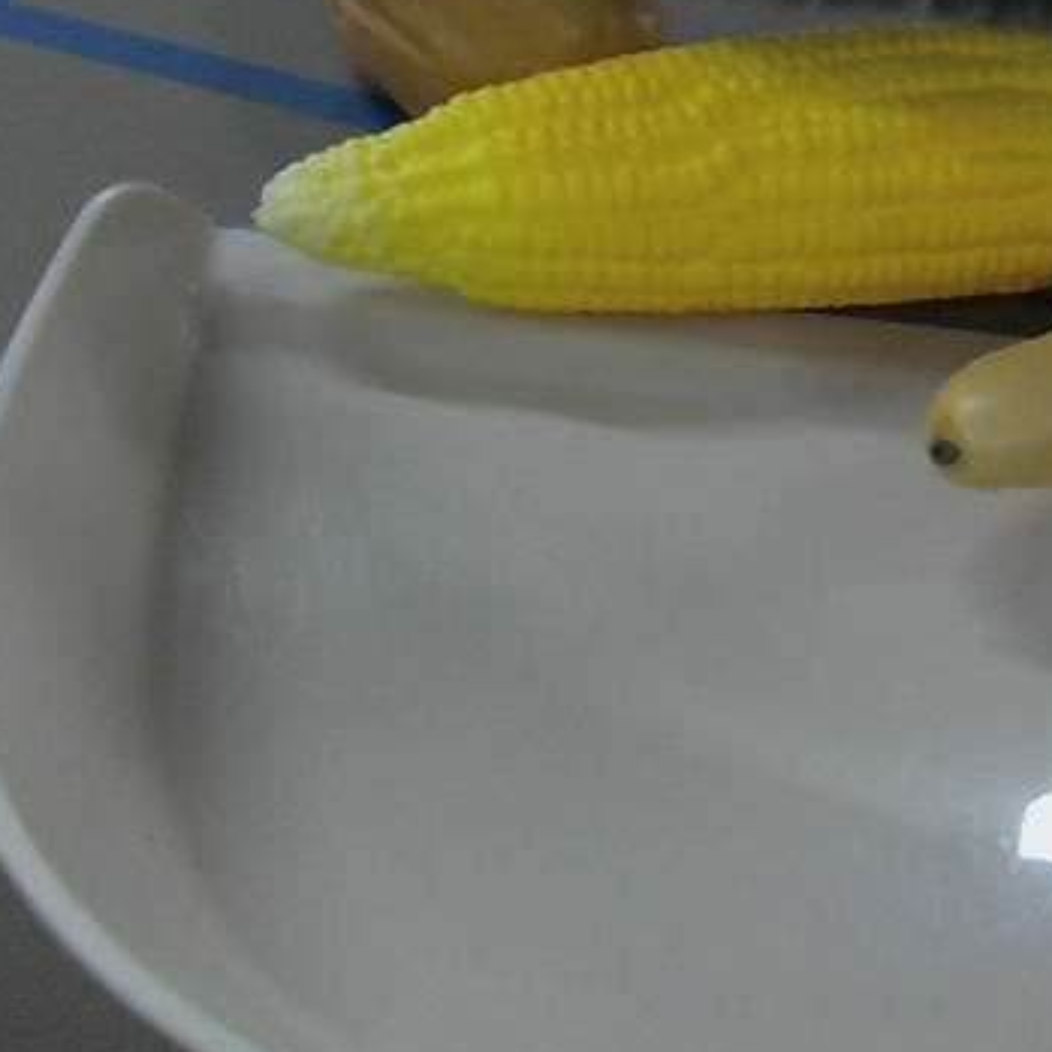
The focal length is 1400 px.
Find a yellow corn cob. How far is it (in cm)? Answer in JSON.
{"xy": [866, 164], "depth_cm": 23.7}
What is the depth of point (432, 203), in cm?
22.6
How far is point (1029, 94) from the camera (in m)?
0.244
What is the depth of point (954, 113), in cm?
24.0
